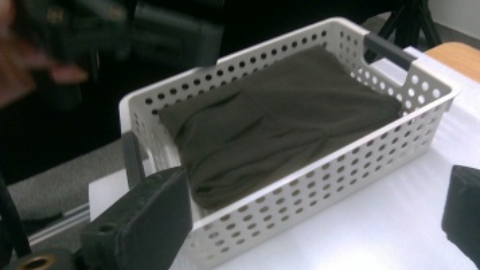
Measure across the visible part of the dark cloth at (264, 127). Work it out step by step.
Physical size ~ 21.6 cm
Edge pixels: (182, 162), (363, 86)
Size in pixels = sqrt((363 - 182)**2 + (162 - 86)**2) = 196 px
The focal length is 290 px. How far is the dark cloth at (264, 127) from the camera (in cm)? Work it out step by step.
Depth = focal length * physical size / size in pixels = 290 * 21.6 / 196 = 32.0 cm
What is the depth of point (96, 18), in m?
0.14
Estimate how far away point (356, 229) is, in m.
0.28
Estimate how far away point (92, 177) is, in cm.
131.3
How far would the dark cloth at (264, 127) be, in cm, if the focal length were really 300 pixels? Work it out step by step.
Depth = focal length * physical size / size in pixels = 300 * 21.6 / 196 = 33.1 cm
